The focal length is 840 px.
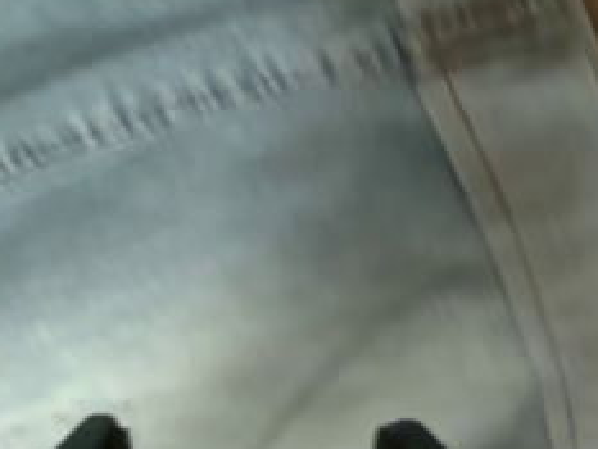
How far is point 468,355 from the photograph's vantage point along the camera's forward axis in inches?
8.29

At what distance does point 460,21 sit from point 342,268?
2.58 inches

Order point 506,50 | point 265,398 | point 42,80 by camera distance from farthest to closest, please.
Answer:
point 265,398 > point 42,80 > point 506,50

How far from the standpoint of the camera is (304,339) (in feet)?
0.71

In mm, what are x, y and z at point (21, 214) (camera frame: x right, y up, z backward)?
(-74, 3, -217)

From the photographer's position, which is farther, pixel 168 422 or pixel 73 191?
pixel 168 422

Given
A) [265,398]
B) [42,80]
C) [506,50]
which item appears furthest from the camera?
[265,398]

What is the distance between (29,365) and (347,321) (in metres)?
0.09

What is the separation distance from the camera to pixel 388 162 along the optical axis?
19.6 centimetres

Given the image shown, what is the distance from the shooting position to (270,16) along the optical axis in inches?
7.37

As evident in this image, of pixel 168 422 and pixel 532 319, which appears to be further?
pixel 168 422

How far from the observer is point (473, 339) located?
209 mm

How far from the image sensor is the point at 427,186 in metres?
0.20

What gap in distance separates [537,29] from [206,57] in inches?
2.93

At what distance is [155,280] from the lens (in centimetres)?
21.8

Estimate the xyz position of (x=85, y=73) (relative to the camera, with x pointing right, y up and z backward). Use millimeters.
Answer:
(-52, 37, -200)

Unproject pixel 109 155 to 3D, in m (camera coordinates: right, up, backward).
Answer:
(-0.048, 0.018, -0.207)

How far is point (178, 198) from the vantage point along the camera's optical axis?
0.21 metres

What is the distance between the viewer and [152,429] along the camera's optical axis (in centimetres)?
23.5

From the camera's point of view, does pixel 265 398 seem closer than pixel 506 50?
No

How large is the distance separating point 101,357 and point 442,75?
11.9 centimetres

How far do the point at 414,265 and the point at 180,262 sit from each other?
0.06 meters

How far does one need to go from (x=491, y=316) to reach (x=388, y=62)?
67mm
